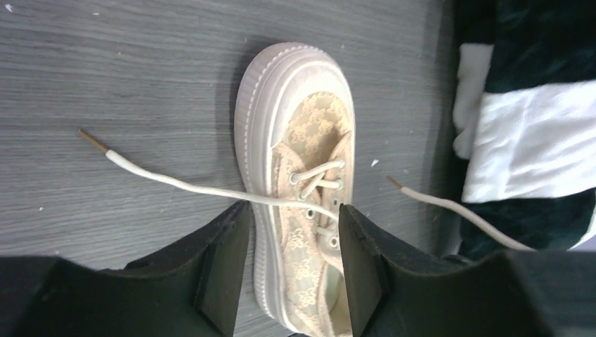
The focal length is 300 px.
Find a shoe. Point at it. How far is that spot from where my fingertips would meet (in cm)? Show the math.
Where the fingertips would meet: at (292, 206), depth ≈ 14.9 cm
Shoe: at (294, 126), depth ≈ 21.6 cm
Ahead = object depth - fingertip depth = 21.6 - 14.9 = 6.7 cm
Right of the fingertips ≈ 0.0 cm
Down from the fingertips ≈ -4.9 cm
Distance = √(ahead² + right² + down²) = √(6.7² + 0.0² + (-4.9)²) = 8.3 cm
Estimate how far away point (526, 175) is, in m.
0.348
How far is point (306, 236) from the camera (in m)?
0.227
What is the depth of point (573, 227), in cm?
36.6
